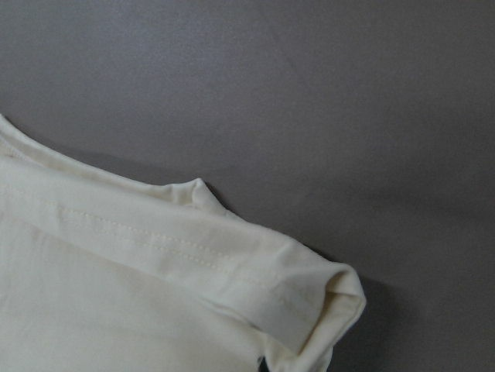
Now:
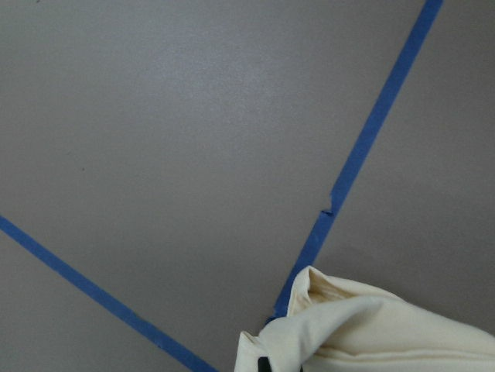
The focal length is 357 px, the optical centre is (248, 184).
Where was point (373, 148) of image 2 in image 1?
out of view
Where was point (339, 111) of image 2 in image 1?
out of view
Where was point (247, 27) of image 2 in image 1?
out of view
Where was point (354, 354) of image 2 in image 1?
out of view
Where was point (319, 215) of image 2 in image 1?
out of view
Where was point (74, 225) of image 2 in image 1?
out of view
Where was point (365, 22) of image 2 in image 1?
out of view
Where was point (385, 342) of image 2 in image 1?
out of view
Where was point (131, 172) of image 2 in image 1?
out of view
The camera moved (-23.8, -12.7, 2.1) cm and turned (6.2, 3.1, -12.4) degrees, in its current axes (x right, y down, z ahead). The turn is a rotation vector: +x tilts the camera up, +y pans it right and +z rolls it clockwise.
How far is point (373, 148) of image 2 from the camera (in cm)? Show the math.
In image 1: out of view, so can't triangulate
Depth by eye ≈ 22.3 cm
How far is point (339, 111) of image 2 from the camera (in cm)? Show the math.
In image 1: out of view, so can't triangulate
Depth by eye ≈ 23.4 cm
